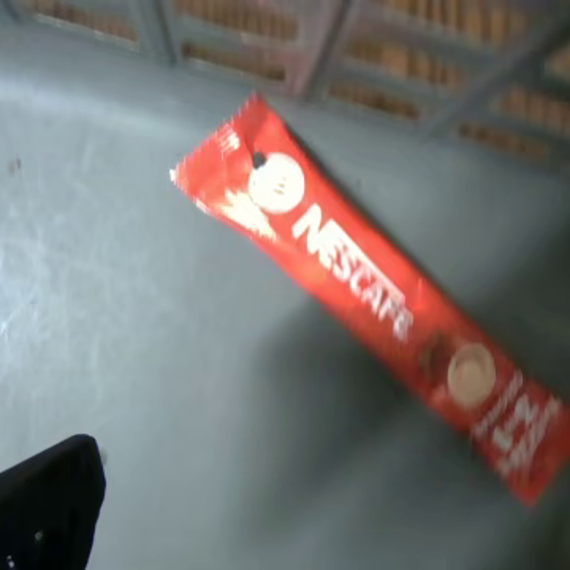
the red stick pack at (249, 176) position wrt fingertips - 2.6 cm to the left; 3.6 cm up; 7.4 cm forward
